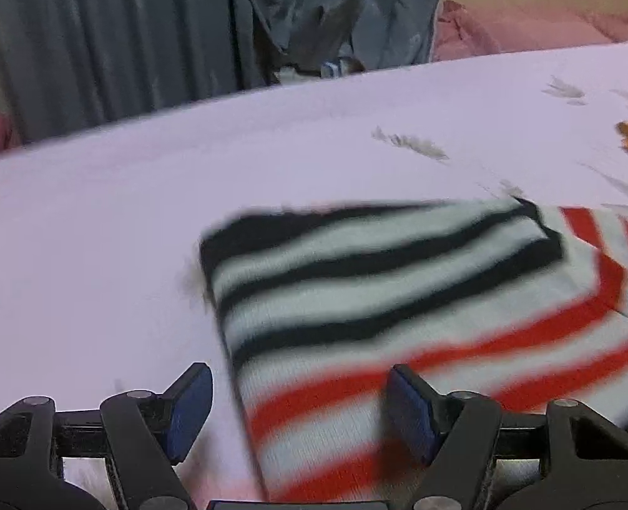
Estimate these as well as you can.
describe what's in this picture A black gripper is over a folded cloth with black, white and red stripes on a pale pinkish-lilac sheet, with grey fabric and something pink behind it.
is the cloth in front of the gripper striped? yes, it's striped
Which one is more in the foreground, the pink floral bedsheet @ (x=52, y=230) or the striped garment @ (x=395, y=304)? the striped garment
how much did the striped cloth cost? Can't tell the price from a photo.
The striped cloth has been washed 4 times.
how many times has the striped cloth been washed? 4 times
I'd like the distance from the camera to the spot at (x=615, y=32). approx. 156.9 centimeters
